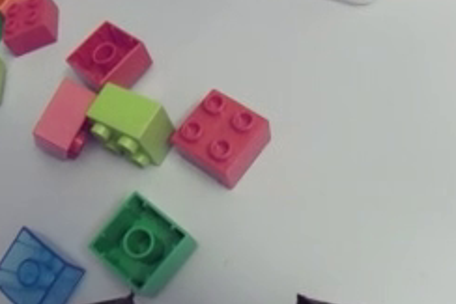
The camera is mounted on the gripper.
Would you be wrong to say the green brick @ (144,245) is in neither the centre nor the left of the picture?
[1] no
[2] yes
[2] yes
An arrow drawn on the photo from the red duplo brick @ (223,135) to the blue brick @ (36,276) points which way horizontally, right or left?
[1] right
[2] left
[2] left
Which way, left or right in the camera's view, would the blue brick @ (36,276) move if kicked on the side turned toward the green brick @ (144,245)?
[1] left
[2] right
[1] left
